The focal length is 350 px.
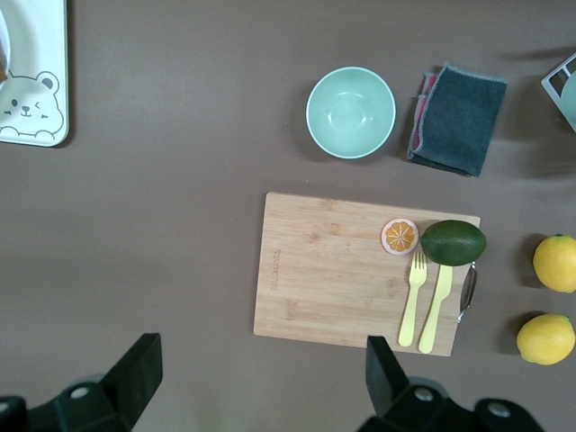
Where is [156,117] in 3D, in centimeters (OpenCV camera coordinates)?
(-20.6, -15.4, 53.3)

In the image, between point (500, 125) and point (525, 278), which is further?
point (525, 278)

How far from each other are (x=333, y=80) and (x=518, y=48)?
275mm

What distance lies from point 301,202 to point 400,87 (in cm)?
22.5

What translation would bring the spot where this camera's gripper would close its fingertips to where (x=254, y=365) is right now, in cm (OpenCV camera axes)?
(-5.1, 19.7, 43.6)

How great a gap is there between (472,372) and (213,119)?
1.951 feet

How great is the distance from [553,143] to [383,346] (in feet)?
1.79

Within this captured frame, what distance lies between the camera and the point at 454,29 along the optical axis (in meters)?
0.49

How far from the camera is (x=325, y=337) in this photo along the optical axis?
0.57 meters

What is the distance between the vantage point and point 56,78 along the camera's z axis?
524 mm

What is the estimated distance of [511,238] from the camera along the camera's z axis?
54.3 cm

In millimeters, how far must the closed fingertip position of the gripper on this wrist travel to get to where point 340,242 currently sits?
388

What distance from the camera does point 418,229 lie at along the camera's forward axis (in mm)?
531

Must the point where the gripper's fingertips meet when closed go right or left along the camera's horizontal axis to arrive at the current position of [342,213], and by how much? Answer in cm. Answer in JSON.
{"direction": "right", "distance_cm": 9.1}

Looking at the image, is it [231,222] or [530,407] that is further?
[530,407]

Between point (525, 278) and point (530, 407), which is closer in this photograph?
point (525, 278)

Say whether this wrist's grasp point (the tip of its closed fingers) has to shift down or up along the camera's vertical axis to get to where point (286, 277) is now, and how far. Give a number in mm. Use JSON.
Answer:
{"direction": "down", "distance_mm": 36}

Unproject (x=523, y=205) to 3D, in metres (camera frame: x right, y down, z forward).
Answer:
(0.360, -0.018, 0.533)

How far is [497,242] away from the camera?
1.787 ft

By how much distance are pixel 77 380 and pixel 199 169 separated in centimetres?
44.5

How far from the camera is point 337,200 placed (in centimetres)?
53.0

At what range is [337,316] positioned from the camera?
56.6cm

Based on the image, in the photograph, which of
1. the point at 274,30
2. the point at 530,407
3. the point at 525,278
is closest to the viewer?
the point at 274,30

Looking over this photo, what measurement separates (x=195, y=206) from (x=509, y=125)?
49.4 cm

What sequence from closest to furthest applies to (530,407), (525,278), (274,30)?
(274,30)
(525,278)
(530,407)

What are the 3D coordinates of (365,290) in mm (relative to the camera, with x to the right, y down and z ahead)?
(121, 116, 555)

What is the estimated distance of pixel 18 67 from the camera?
524 millimetres
